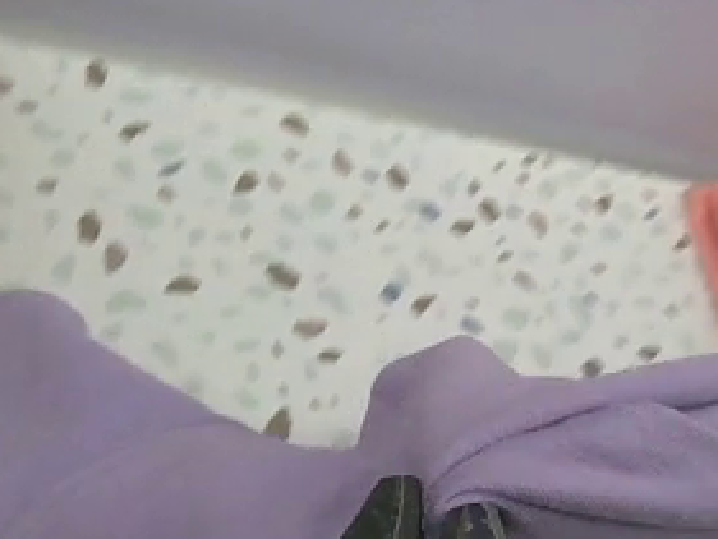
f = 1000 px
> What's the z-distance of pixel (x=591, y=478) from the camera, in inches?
It's 5.5 in away.
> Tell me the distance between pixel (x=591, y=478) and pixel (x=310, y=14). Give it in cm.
roughly 57.9 cm
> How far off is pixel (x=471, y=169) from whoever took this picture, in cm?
Roughly 73.1 cm.
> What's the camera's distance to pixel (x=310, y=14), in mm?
Its depth is about 679 mm.
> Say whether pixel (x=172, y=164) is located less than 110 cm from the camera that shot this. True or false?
true
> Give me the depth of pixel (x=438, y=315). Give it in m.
Its depth is about 0.641 m.
